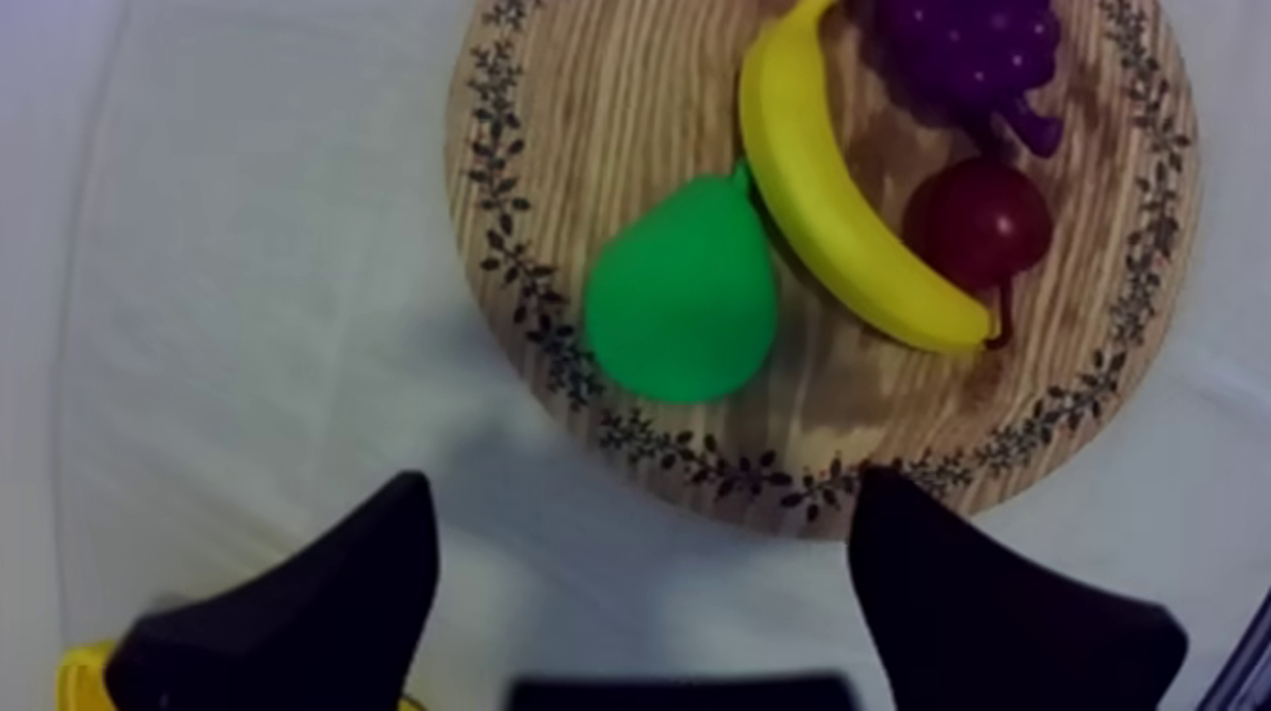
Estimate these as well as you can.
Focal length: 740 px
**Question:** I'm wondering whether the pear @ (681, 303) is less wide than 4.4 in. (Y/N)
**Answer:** Y

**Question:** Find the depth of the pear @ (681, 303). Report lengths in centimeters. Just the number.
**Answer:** 24.8

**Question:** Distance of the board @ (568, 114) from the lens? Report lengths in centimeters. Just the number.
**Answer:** 28.7

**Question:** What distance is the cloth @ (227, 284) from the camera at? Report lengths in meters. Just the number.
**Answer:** 0.335

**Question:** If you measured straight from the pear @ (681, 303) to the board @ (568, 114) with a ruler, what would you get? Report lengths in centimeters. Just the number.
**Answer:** 10.0

